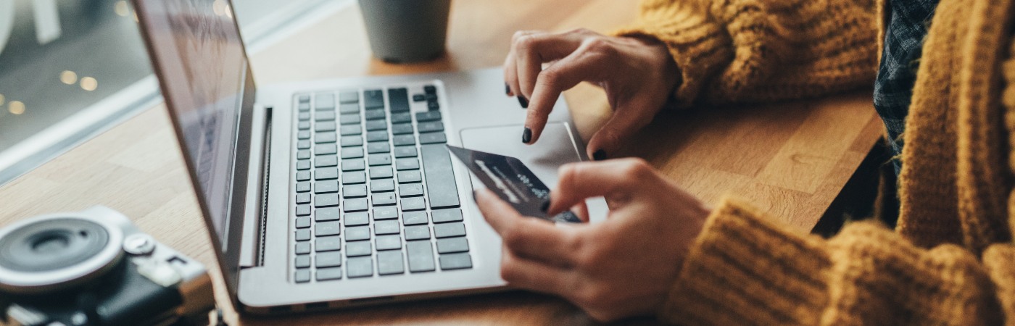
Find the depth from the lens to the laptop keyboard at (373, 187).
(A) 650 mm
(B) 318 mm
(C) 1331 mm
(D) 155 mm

(C)

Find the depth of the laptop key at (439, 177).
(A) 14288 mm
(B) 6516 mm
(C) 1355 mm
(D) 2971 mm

(C)

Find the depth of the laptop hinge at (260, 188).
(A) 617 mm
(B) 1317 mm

(B)

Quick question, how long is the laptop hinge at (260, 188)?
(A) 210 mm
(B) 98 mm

(A)

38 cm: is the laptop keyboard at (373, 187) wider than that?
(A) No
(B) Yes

(A)

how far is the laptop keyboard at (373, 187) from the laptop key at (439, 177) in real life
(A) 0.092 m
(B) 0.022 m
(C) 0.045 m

(A)

